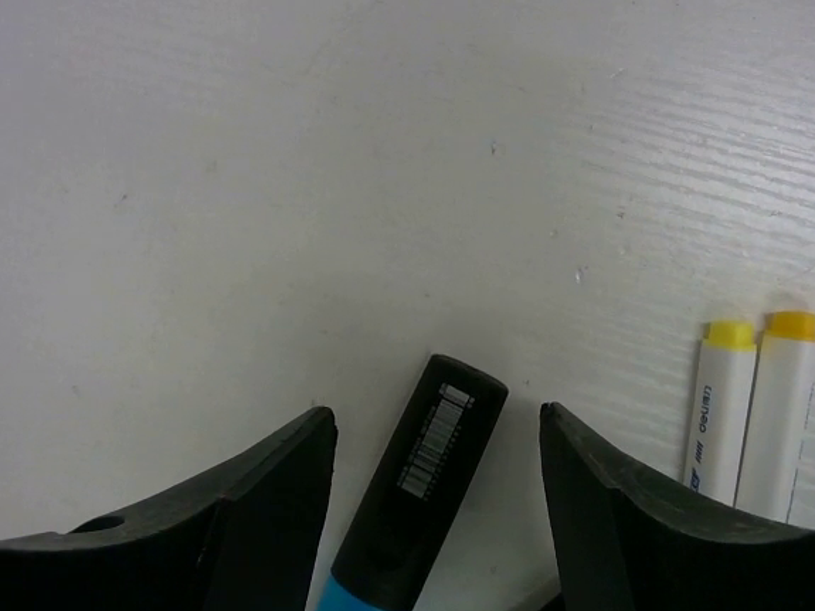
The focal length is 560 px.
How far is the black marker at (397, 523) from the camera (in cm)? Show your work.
Actual span ~ 2.5 cm
Edges: (358, 506), (441, 544)
Span in the image = sqrt((441 - 358)**2 + (544 - 506)**2) = 91 px
Depth = focal length * actual span / span in the image = 560 * 2.5 / 91 = 15.4 cm
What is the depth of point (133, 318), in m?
0.184
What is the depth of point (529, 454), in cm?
16.2
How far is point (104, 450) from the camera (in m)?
0.192
